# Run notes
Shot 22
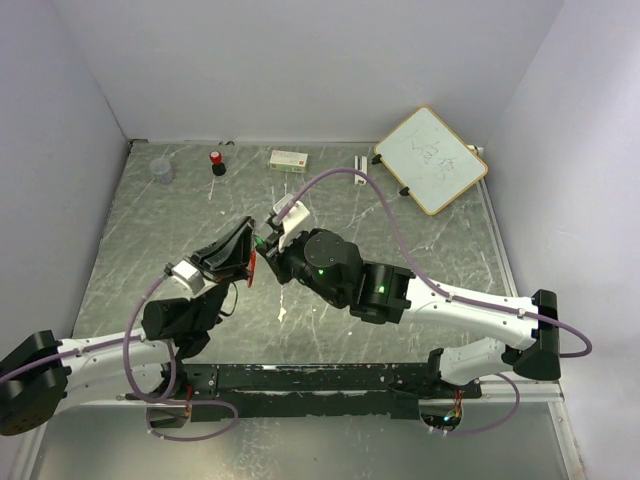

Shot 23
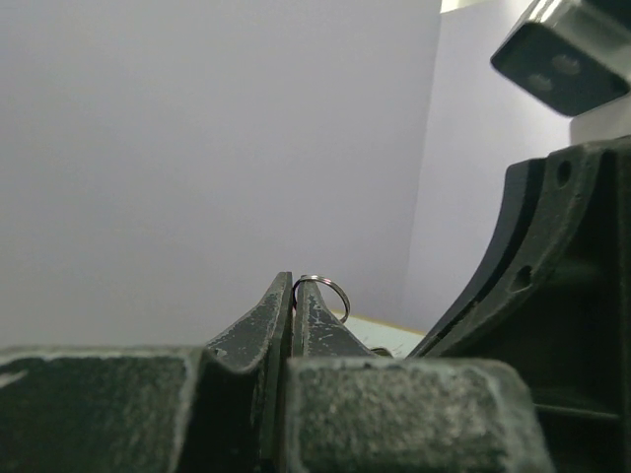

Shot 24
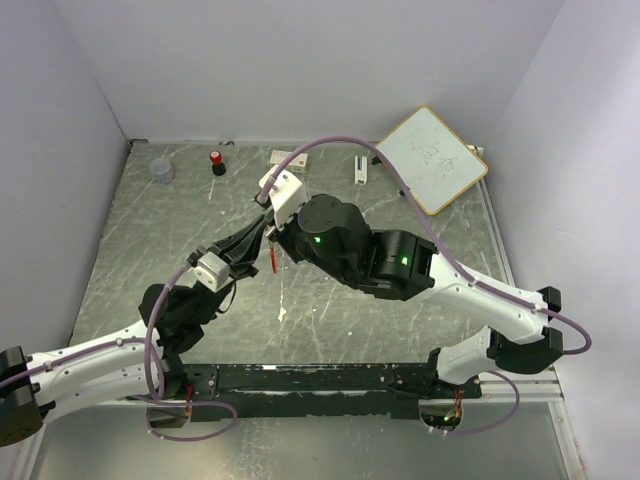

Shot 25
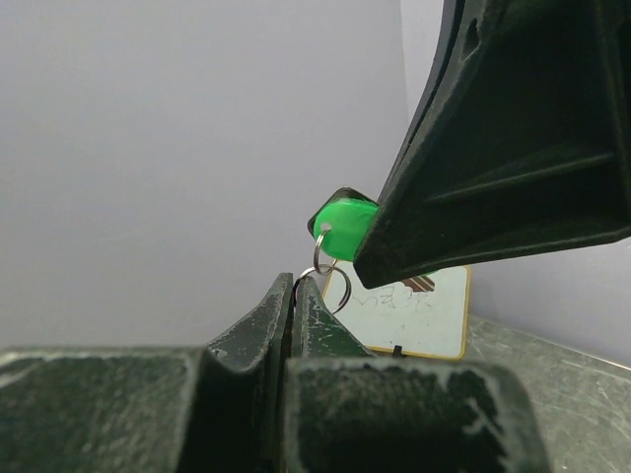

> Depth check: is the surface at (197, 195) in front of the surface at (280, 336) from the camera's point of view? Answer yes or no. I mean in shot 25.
No
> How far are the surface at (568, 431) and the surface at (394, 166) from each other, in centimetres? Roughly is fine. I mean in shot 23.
Estimated: 85 centimetres.
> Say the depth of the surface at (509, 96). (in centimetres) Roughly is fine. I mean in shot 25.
Roughly 10 centimetres from the viewpoint.
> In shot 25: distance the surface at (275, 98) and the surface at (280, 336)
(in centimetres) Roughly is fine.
Around 71 centimetres, point to point.
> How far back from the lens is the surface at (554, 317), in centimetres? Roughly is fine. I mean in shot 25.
75 centimetres, roughly.
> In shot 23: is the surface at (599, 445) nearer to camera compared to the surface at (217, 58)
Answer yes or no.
Yes
